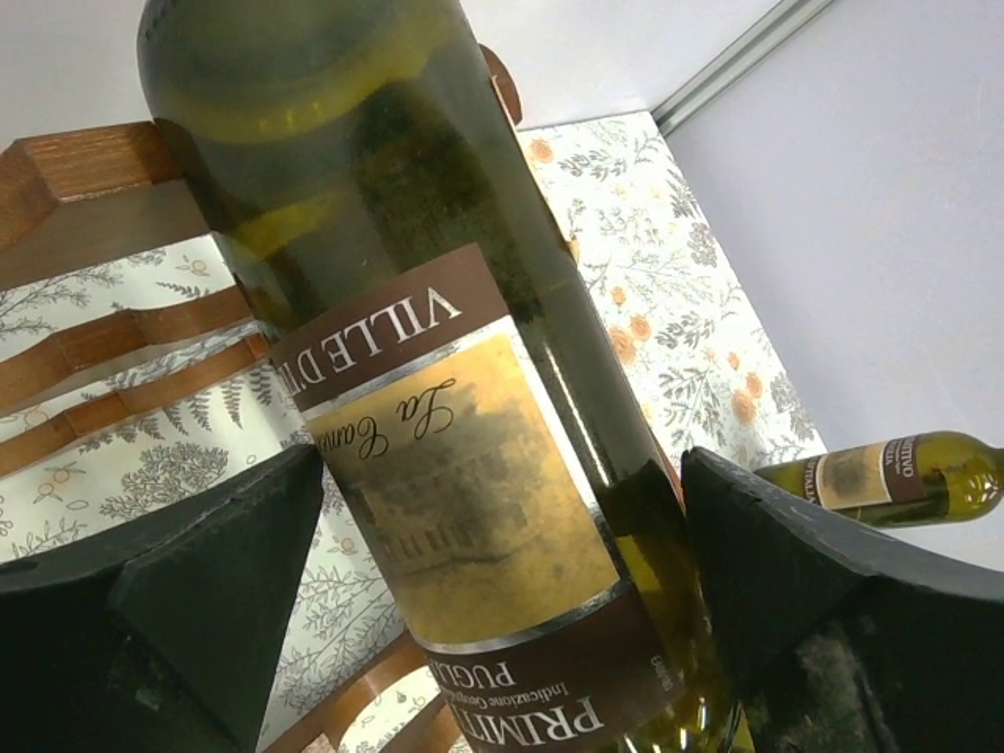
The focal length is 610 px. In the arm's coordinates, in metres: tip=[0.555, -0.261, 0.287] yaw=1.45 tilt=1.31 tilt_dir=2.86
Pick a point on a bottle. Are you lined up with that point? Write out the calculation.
Bottle: pixel (339, 137)
Spot straight below the gripper: (496, 461)
Error right in the image ≈ -0.056 m
Error up in the image ≈ 0.047 m
Image right, in the arm's axes = (cos(yaw), sin(yaw)) = (cos(1.45), sin(1.45)) = (0.121, 0.993)
Image up, in the arm's axes = (-sin(yaw), cos(yaw)) = (-0.993, 0.121)
Move = error right · image right + error up · image up = -0.056 · (0.121, 0.993) + 0.047 · (-0.993, 0.121) = (-0.053, -0.050) m
Goal = tip + move = (0.555, -0.261) + (-0.053, -0.050) = (0.502, -0.311) m
Length of the move = √((-0.053)² + (-0.050)²) = 0.073 m
Lined up (within 0.02 m)? 0.073 ≥ 0.02, so no
